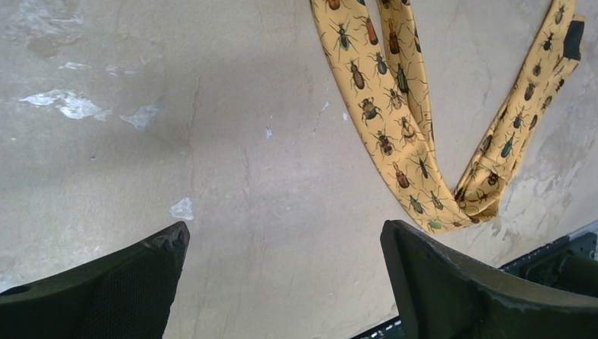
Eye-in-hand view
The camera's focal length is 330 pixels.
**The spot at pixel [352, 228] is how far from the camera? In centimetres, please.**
Estimated at 31.2 cm.

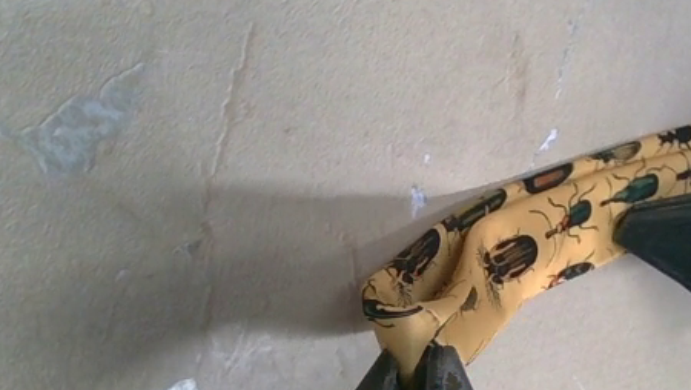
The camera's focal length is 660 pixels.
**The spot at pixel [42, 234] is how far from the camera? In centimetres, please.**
Estimated at 14.7 cm.

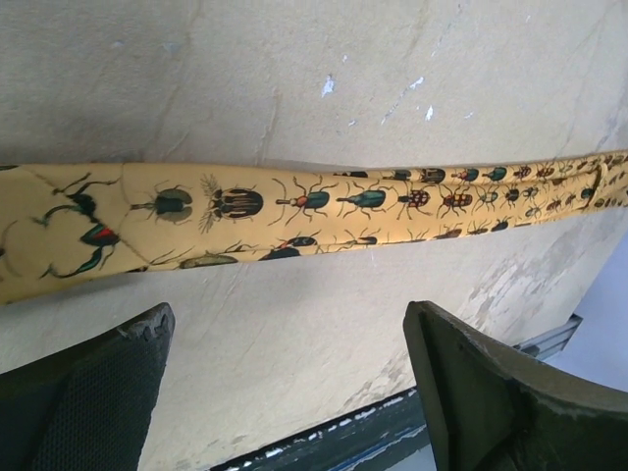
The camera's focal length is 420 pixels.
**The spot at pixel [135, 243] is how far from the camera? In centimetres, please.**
Estimated at 13.2 cm.

